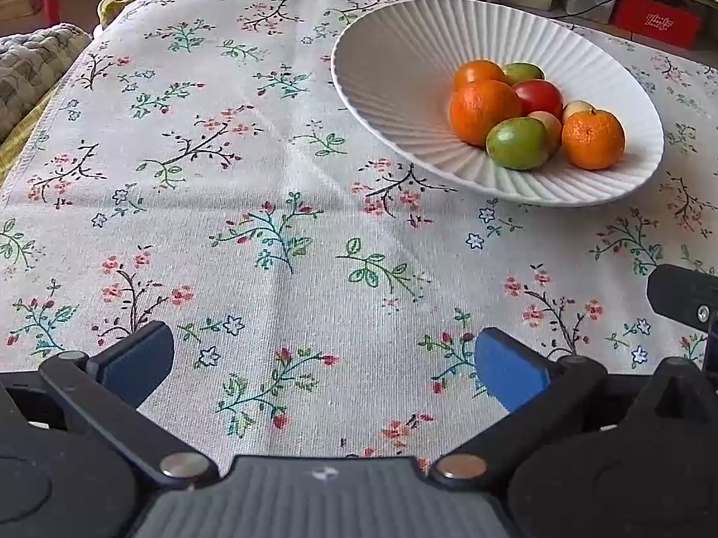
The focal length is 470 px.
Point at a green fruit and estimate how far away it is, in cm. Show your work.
Location: (518, 143)
Edges: (509, 118), (525, 171)
Span in the image = sqrt((525 - 509)^2 + (171 - 118)^2) = 55 px
Actual span: about 2.7 cm
Distance = focal length * actual span / span in the image = 470 * 2.7 / 55 = 23.1 cm
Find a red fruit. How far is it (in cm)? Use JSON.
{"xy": [539, 97], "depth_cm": 25.2}
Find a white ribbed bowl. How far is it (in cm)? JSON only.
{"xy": [389, 66], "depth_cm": 28.4}
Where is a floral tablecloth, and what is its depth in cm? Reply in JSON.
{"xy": [244, 179], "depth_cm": 25.3}
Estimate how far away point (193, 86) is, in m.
0.31
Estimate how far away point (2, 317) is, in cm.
19.4
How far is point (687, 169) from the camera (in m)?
0.27
